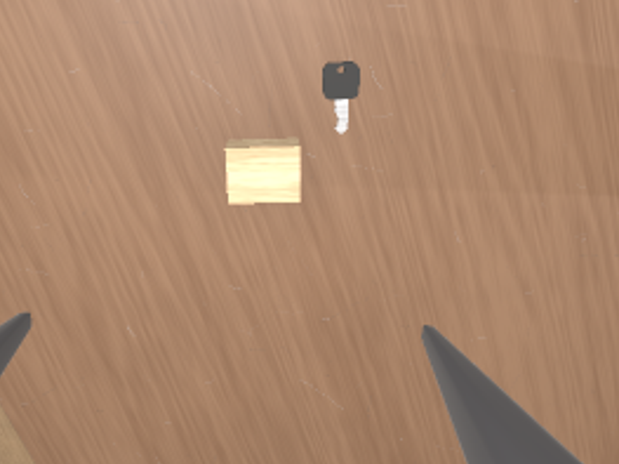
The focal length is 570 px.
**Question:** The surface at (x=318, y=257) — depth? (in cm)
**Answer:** Estimated at 37.7cm.

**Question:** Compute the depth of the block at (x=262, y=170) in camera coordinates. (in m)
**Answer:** Roughly 0.330m from the viewpoint.

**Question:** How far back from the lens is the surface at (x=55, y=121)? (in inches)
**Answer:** It's about 13.1in away.

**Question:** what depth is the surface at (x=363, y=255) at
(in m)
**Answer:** 0.378m, roughly.

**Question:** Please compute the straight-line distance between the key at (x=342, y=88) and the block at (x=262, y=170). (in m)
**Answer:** It comes to 0.067m.

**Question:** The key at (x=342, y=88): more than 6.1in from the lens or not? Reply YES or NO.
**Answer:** YES

